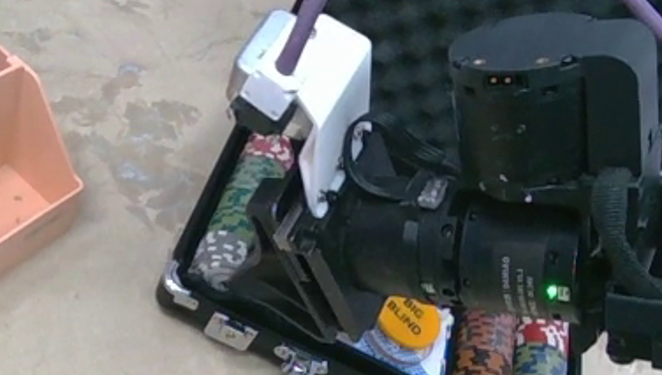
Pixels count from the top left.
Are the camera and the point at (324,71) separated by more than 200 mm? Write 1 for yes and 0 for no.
1
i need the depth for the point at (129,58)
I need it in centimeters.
about 58.8 cm
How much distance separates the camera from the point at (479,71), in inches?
about 10.7 in
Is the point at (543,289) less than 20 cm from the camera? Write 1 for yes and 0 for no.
0
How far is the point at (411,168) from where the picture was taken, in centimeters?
about 36.1 cm
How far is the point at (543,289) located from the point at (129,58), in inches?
about 15.6 in
